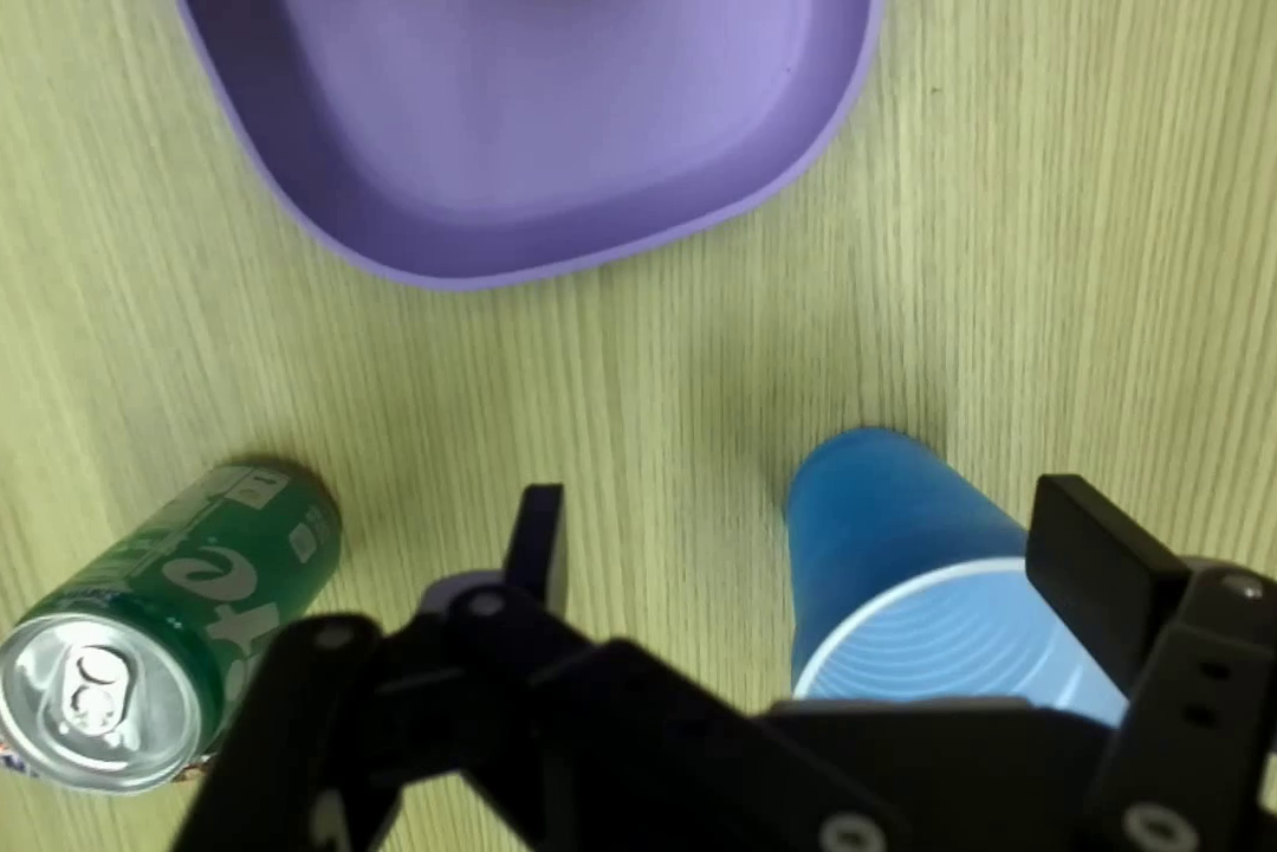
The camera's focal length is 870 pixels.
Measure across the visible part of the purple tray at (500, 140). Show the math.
Physical span ≈ 16.0 cm
Opposite edges: (246, 144), (824, 144)
Span in pixels = 824 - 246 = 578 px
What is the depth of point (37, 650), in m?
0.213
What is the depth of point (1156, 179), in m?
0.272
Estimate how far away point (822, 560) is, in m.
0.227
